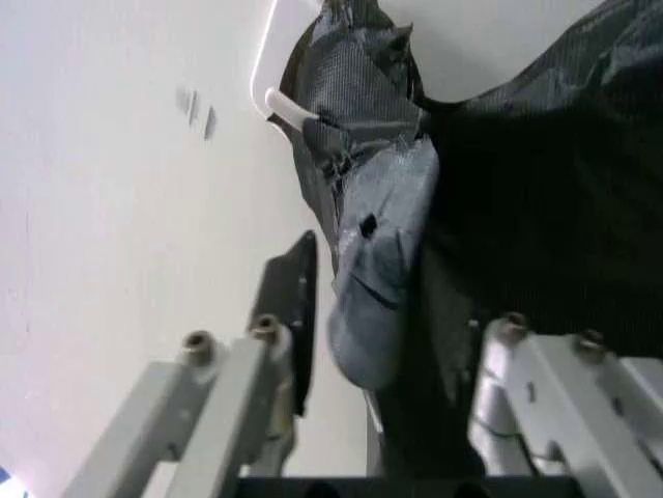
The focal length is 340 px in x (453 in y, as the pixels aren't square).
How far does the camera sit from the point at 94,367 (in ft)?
1.171

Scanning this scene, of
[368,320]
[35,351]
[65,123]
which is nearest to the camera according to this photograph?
[368,320]

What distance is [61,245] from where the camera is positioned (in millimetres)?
301

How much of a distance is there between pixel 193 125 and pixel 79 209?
14.3cm

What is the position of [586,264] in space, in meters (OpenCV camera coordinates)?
(0.108, 0.004, 0.139)

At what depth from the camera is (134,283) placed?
0.281m

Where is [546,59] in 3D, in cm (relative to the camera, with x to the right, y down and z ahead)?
(8.3, -5.5, 12.7)

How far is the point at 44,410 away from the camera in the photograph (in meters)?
0.443

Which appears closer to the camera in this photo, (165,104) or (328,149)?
(328,149)

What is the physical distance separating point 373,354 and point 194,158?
6.09 inches

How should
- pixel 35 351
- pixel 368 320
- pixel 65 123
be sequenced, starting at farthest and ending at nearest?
1. pixel 35 351
2. pixel 65 123
3. pixel 368 320

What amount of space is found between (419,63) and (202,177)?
14.1 centimetres

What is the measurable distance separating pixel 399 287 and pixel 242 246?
13.3 cm

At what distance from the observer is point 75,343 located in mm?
355

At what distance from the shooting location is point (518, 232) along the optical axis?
0.145 m

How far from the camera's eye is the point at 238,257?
0.227 meters

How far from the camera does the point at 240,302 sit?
0.242 metres

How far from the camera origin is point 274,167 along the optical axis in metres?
0.193

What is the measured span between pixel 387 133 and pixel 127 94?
18.0 centimetres

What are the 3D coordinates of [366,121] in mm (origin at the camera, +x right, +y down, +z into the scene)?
(14, -37, 127)

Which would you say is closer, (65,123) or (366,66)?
(366,66)

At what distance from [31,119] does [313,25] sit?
251mm

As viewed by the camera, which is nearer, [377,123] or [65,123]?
[377,123]
